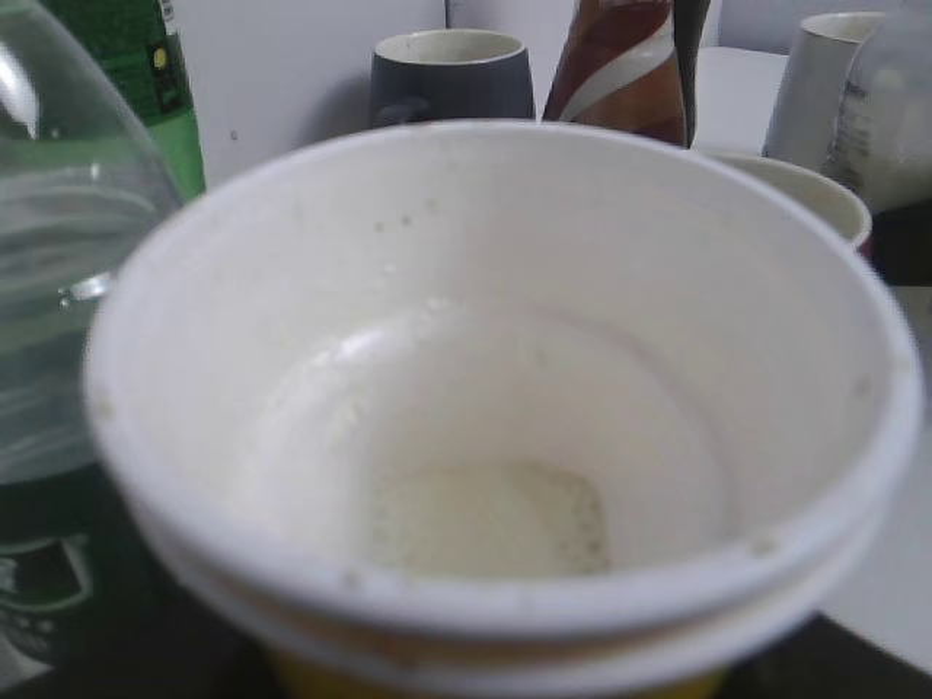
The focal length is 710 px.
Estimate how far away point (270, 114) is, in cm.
37.5
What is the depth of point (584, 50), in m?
0.255
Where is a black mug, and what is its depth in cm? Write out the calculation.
Pixel: (444, 73)
Endpoints: (372, 80), (529, 71)
Size in the image = √((529 - 372)² + (80 - 71)²) = 157 px
Actual size ≈ 7.8 cm
Depth = focal length × actual size / size in the image = 710 × 7.8 / 157 = 35.3 cm
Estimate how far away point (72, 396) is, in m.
0.119
